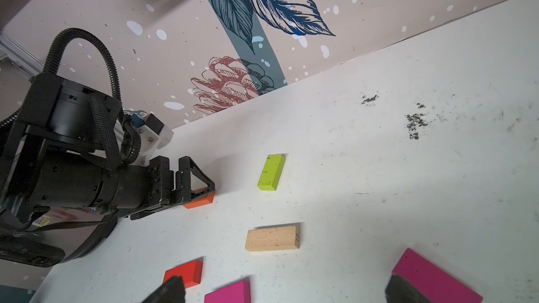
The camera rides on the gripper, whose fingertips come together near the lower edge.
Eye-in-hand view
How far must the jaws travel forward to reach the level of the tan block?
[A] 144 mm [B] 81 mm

[A]

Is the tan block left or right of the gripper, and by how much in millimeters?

Left 19 mm

